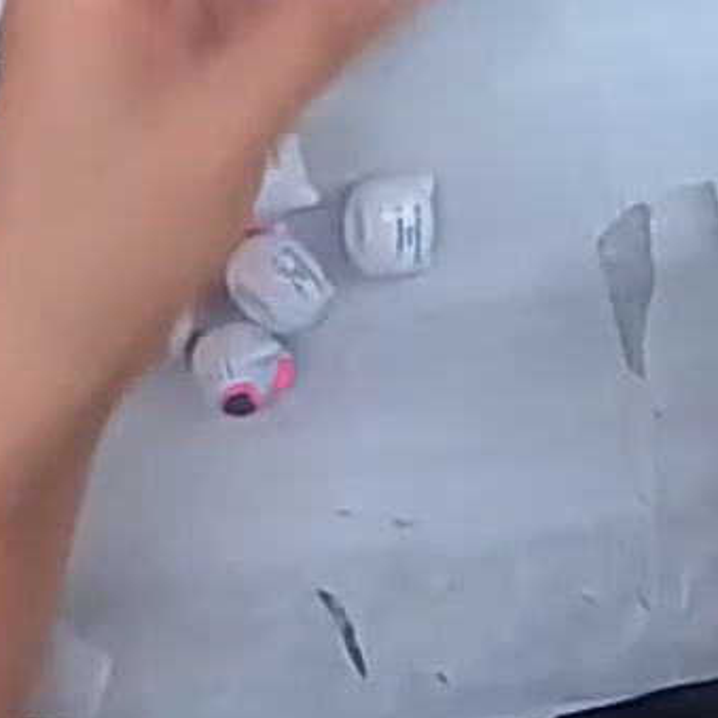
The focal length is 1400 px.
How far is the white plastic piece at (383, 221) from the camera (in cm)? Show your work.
Opposite edges: (389, 176), (389, 280)
Actual span ≈ 2.5 cm
Apparent span = 280 - 176 = 104 px
Distance from the camera = focal length * actual span / apparent span = 1400 * 2.5 / 104 = 33.7 cm
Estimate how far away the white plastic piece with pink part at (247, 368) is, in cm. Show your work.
Opposite edges: (188, 368), (295, 368)
Actual span ≈ 2.5 cm
Apparent span = 295 - 188 = 107 px
Distance from the camera = focal length * actual span / apparent span = 1400 * 2.5 / 107 = 32.7 cm
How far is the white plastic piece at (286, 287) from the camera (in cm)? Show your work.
Opposite edges: (240, 244), (316, 323)
Actual span ≈ 2.6 cm
Apparent span = sqrt((316 - 240)^2 + (323 - 244)^2) = 110 px
Distance from the camera = focal length * actual span / apparent span = 1400 * 2.6 / 110 = 33.1 cm
